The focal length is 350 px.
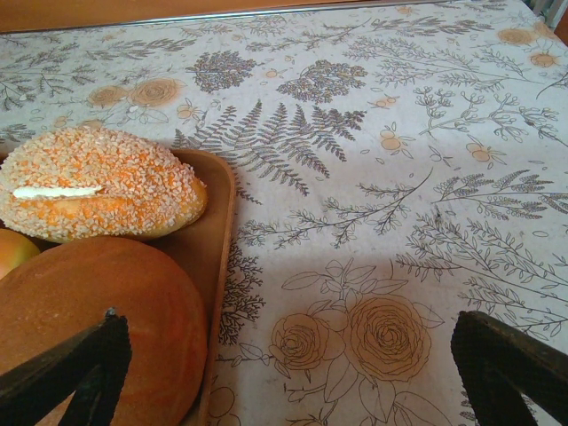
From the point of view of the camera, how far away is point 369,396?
0.15m

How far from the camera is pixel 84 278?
12.8cm

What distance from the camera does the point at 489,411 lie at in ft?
0.27

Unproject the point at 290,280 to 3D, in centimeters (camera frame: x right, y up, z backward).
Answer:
(0.3, -3.3, -17.8)

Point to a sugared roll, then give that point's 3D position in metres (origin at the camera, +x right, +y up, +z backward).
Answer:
[98,183], at (-0.086, 0.015, -0.159)

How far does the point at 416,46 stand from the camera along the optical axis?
30.2cm

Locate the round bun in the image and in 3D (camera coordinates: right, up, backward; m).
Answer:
[124,284], at (-0.060, -0.026, -0.129)

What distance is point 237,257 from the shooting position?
7.38 inches

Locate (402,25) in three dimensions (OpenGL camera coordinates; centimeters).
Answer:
(11.1, 18.1, -32.5)

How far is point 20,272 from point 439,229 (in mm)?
199

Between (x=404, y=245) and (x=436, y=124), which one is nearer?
(x=404, y=245)

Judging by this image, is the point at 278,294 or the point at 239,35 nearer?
the point at 278,294

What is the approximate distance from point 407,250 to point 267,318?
82 millimetres

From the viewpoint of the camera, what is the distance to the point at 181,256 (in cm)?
18.4

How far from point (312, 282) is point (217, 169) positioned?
3.58 inches

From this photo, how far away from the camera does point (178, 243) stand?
18.9 centimetres

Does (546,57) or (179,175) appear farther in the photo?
(546,57)

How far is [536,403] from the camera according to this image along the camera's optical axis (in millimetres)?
66

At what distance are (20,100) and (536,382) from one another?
0.37 meters
